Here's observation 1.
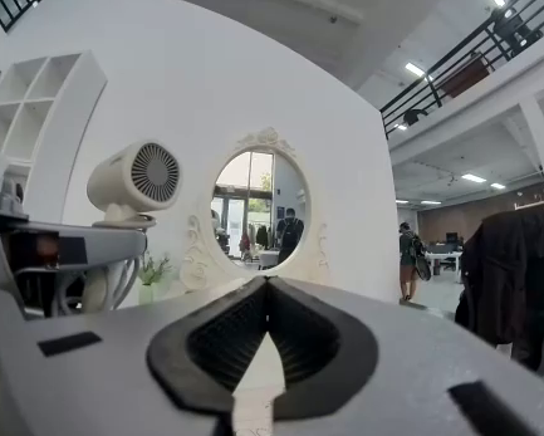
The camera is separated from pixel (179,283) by 71.3 cm.
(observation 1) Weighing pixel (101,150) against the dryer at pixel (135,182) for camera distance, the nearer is the dryer at pixel (135,182).
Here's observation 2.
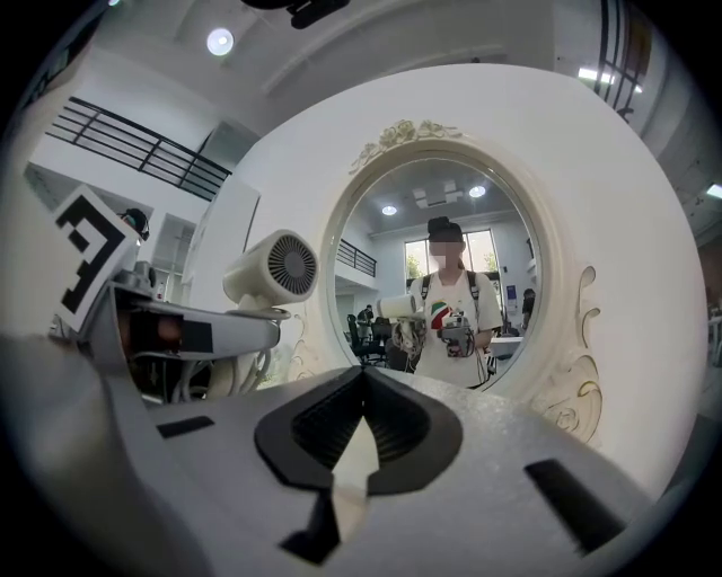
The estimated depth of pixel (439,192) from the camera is 35.3 cm.
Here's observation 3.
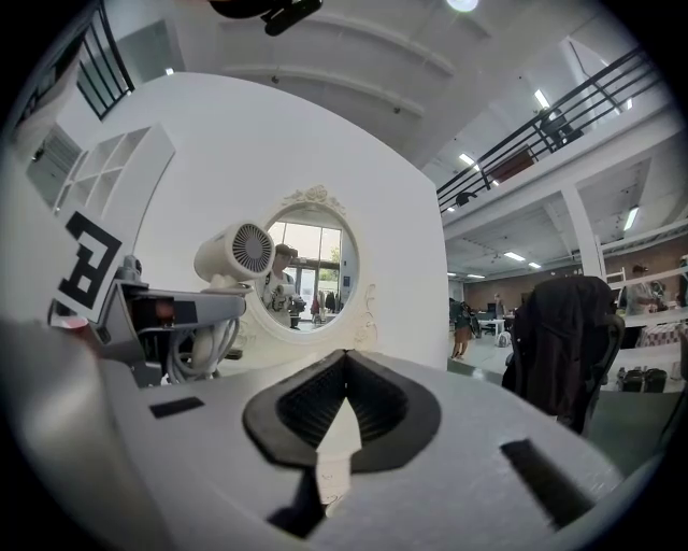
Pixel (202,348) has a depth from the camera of 13.6 cm.
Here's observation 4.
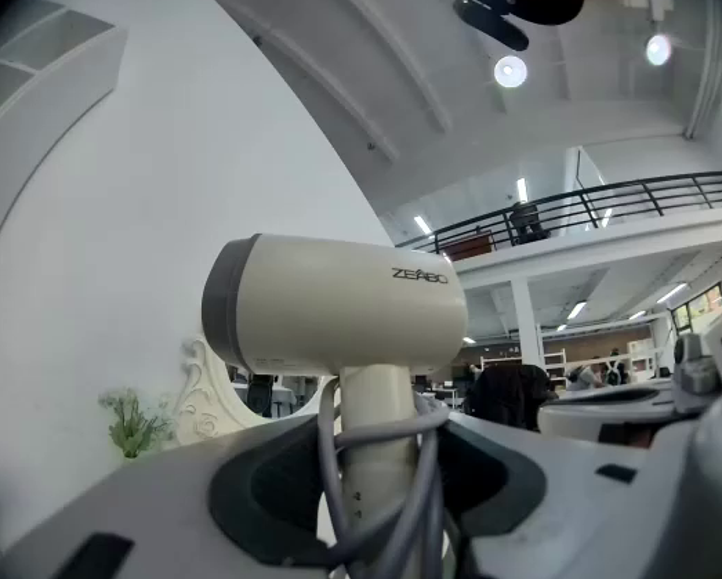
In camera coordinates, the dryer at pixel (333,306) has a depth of 9.1 cm.
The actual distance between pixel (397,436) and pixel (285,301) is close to 7.7 cm.
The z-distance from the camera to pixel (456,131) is 360.1 cm.
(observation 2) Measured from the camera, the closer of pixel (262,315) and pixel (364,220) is pixel (262,315).
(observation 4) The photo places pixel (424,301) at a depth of 9.7 cm.
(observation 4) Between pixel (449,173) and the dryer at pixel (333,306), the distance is 551.6 cm.
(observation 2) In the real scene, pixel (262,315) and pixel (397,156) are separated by 47.4 cm, point to point.
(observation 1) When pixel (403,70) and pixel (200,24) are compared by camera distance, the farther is pixel (403,70).
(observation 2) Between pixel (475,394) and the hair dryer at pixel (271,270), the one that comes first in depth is pixel (475,394).
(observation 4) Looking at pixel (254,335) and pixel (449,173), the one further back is pixel (449,173).
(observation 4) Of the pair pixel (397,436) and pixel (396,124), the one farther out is pixel (396,124).
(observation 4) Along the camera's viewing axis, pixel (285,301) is 8.7 cm out.
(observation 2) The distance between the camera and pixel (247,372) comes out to 12.9 cm.
